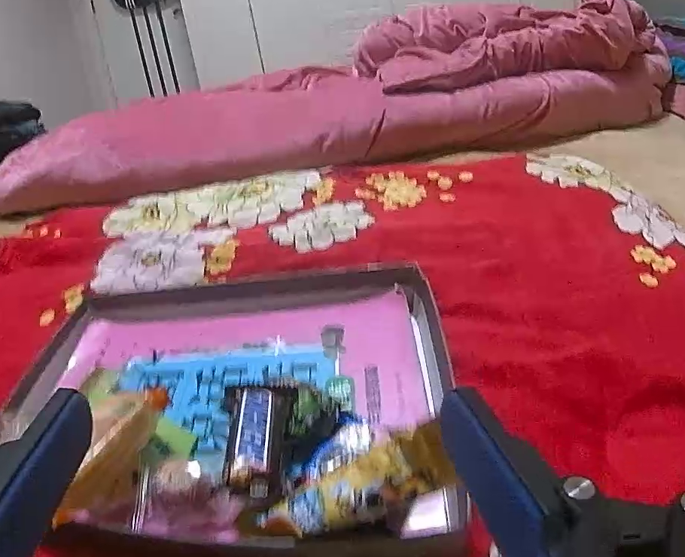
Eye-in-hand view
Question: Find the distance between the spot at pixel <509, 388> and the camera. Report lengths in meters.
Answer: 0.273 m

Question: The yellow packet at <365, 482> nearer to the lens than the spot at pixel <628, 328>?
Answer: yes

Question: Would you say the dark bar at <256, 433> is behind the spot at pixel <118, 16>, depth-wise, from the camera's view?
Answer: no

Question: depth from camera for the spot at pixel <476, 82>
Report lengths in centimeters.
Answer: 71.4 cm

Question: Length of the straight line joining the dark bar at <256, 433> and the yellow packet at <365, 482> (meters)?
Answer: 0.071 m

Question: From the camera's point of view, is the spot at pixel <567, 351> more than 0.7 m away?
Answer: no

